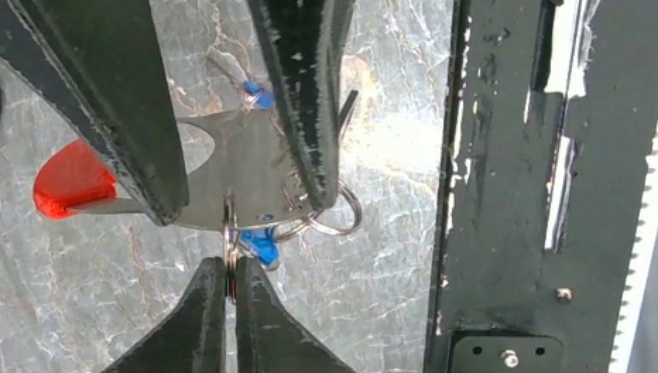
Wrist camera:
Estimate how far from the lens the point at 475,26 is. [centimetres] Approx. 35.7cm
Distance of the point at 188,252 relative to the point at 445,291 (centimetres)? Approx. 16.7cm
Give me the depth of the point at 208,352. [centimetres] Approx. 8.9cm
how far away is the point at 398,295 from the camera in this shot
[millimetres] Approx. 406mm
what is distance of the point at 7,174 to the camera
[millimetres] Approx. 356mm
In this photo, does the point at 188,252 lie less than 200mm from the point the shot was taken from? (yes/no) No
